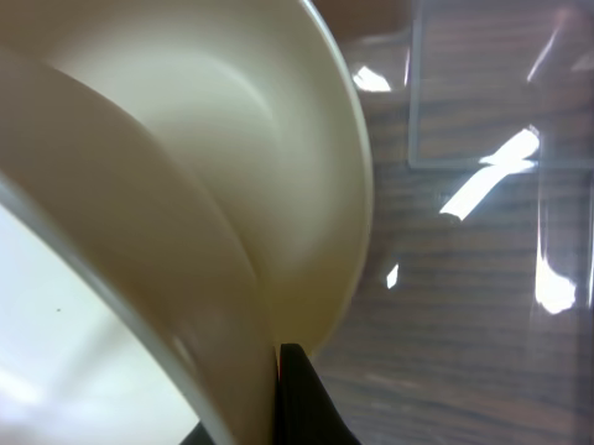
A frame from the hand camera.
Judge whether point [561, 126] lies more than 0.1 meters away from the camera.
Yes.

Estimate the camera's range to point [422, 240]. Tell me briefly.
About 0.176 meters from the camera.

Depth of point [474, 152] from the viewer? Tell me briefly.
Somewhere near 0.171 meters.

